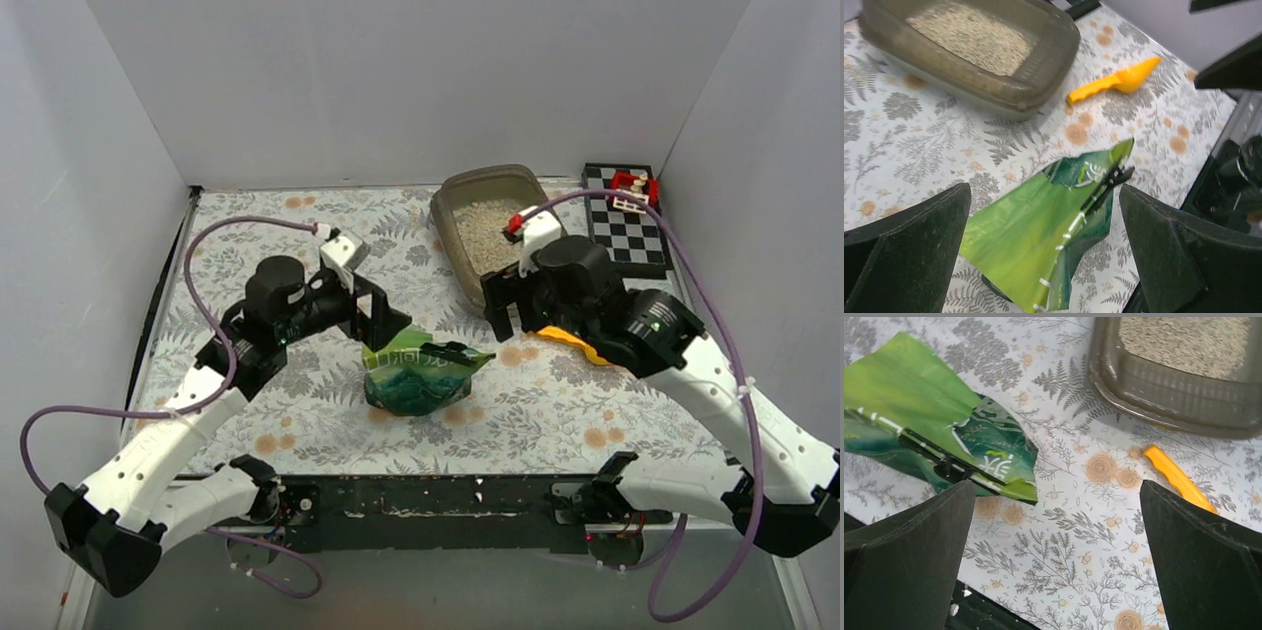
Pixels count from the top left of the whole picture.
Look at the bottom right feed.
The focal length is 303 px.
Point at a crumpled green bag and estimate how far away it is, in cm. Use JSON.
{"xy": [914, 407], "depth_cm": 28.4}
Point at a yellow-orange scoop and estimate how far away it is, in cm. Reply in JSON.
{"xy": [1179, 480], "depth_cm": 40.9}
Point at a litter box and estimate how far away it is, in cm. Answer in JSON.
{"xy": [1160, 400], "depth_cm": 36.7}
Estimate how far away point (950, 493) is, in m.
0.12
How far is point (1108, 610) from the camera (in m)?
0.42
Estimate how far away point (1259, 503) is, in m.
0.44
